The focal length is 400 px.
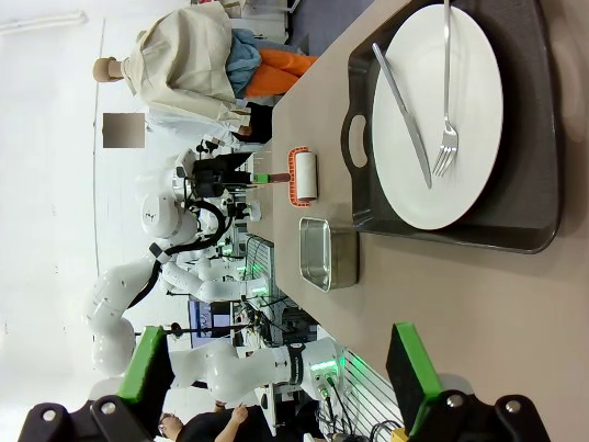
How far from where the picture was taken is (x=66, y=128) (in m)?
3.261

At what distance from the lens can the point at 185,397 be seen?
3.387 meters

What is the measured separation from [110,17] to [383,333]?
4017 millimetres

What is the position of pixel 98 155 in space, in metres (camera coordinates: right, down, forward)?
(-1.833, -0.622, 3.368)

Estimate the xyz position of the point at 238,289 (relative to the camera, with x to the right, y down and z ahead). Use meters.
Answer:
(-0.332, 0.403, 2.316)

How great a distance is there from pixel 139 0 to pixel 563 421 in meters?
4.323

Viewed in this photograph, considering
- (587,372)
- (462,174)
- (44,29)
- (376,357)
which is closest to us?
(587,372)

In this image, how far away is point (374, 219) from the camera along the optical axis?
60.1 cm

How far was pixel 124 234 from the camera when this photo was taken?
348.8 centimetres

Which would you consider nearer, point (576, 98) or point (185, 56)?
point (576, 98)

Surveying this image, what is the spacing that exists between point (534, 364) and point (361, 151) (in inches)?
17.68

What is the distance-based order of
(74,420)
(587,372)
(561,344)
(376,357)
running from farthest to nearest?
(376,357)
(561,344)
(587,372)
(74,420)

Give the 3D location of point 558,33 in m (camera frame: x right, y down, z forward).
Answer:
(0.223, -0.158, 0.254)

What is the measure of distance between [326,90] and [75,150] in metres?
3.307

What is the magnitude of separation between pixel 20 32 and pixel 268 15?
2.687 meters

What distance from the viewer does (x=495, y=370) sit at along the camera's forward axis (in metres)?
0.346

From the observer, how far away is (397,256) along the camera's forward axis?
54.6cm

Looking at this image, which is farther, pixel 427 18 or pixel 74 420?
pixel 427 18

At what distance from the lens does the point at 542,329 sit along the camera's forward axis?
29.1cm

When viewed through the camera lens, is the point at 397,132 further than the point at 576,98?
Yes

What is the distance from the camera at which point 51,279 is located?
328.1 cm

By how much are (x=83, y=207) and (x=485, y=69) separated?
3.718 metres

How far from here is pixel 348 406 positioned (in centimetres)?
108.8
